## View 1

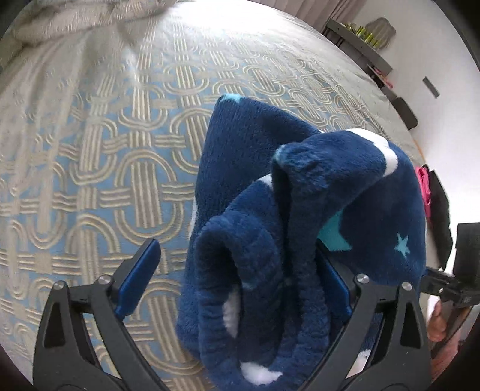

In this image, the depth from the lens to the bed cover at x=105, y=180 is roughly 14.1 centimetres.
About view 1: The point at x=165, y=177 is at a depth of 15.9 centimetres.
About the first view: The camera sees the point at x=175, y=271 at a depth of 13.3 centimetres.
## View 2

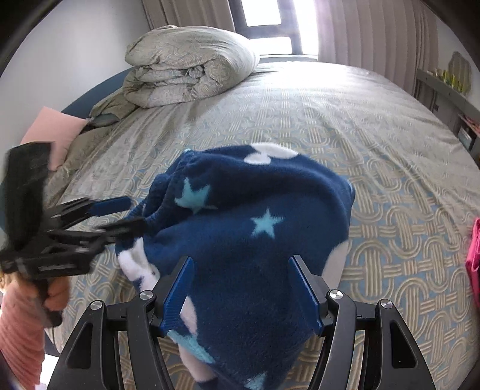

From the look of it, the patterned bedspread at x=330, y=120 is 37.2 centimetres from the camera.
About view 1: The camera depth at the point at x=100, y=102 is 16.7 centimetres.
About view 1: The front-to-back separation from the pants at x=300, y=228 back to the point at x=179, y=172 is 8.3 centimetres.
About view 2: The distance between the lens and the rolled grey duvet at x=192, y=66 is 56.6 centimetres.
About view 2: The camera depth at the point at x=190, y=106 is 61.8 centimetres.
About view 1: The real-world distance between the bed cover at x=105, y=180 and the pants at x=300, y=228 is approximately 16.0 centimetres.
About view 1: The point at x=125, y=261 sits 8.2 centimetres from the camera.
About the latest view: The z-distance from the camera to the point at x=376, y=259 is 16.8 centimetres.
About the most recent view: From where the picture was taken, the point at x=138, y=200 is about 32.0 centimetres away.
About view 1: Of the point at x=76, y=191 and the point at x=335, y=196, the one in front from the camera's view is the point at x=335, y=196.
